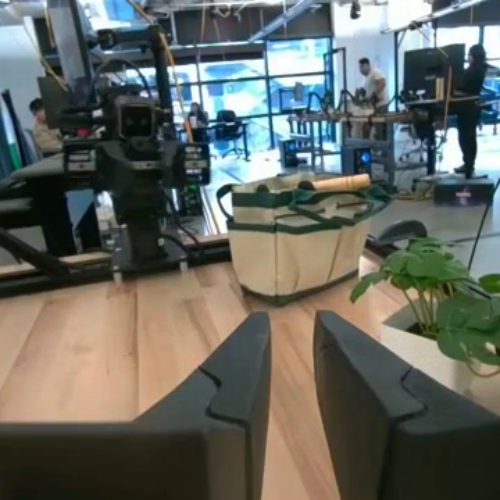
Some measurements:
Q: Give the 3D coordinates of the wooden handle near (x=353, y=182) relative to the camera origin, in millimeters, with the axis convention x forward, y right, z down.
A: (581, 130, -89)
